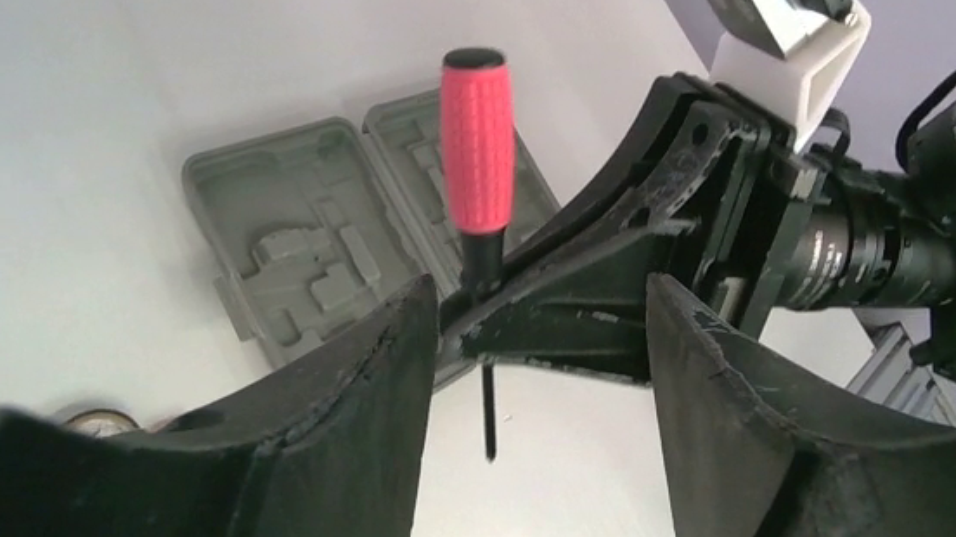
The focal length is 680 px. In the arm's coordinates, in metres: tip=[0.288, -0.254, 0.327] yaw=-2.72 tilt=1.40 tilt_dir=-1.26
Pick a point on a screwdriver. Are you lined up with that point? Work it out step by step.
Screwdriver: pixel (478, 122)
Where the gripper would land, going straight down: (260, 465)
Offset right in the image ≈ -0.005 m (measured in the arm's xy plane; from this camera angle, the point appears right of the landing spot)
Offset up in the image ≈ 0.060 m
Image right, in the arm's axes = (cos(yaw), sin(yaw)) = (cos(-2.72), sin(-2.72)) = (-0.912, -0.409)
Image up, in the arm's axes = (-sin(yaw), cos(yaw)) = (0.409, -0.912)
Move = offset right × image right + offset up × image up = -0.005 × (-0.912, -0.409) + 0.060 × (0.409, -0.912) = (0.029, -0.053) m
New position = tip + move = (0.288, -0.254) + (0.029, -0.053) = (0.317, -0.307) m
Length of the move = √(0.029² + (-0.053)²) = 0.060 m
Lined up (within 0.02 m)? 0.060 ≥ 0.02, so no
